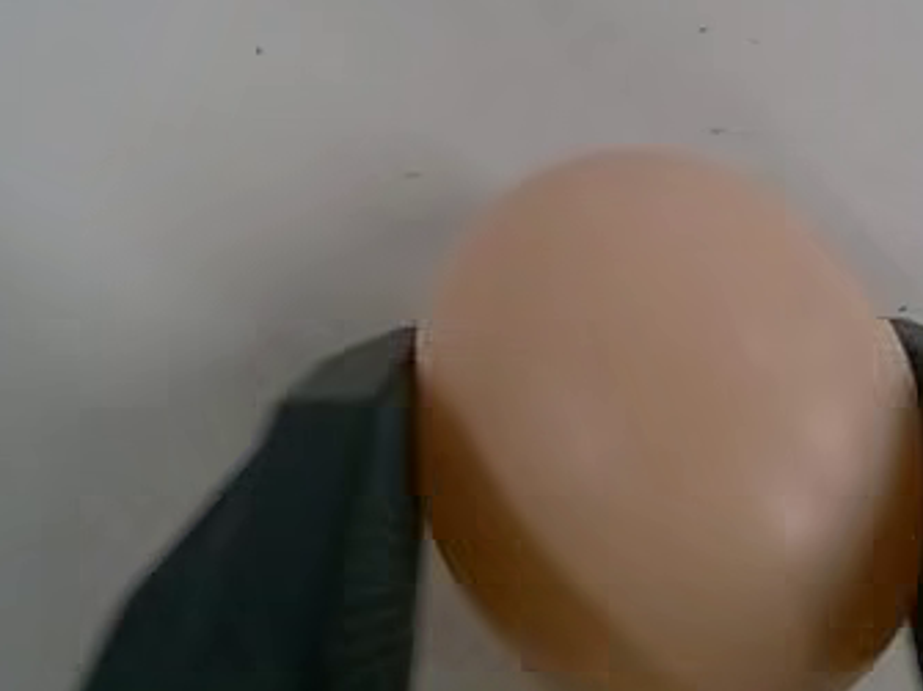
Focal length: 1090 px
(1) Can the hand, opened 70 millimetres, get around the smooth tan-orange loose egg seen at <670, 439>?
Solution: yes
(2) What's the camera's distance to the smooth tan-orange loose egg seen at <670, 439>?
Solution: The distance from the camera to the smooth tan-orange loose egg seen at <670, 439> comes out to 76 millimetres.
